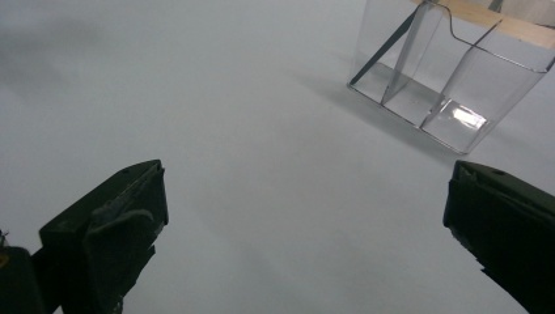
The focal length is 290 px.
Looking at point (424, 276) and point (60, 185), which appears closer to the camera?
point (424, 276)

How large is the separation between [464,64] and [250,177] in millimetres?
173

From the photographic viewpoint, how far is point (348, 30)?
349 mm

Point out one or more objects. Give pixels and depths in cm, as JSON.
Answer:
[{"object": "pen", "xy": [382, 50], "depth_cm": 23.4}, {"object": "organiser", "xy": [444, 72], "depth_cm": 20.8}]

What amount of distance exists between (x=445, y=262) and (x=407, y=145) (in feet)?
0.321

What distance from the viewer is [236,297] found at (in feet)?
0.579

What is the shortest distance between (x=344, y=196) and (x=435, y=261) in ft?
0.237

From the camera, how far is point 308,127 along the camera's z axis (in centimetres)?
25.7

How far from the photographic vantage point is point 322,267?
0.613 ft

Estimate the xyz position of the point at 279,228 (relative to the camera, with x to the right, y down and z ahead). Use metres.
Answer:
(0.002, 0.051, 0.203)

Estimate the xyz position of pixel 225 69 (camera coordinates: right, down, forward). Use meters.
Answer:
(-0.055, -0.093, 0.305)

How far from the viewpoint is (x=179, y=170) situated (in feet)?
0.756

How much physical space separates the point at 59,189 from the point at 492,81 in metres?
0.326

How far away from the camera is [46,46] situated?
330mm

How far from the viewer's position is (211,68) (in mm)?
306

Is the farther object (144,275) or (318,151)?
(318,151)

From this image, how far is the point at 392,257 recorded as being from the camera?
19.0cm

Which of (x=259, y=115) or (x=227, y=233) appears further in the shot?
(x=259, y=115)
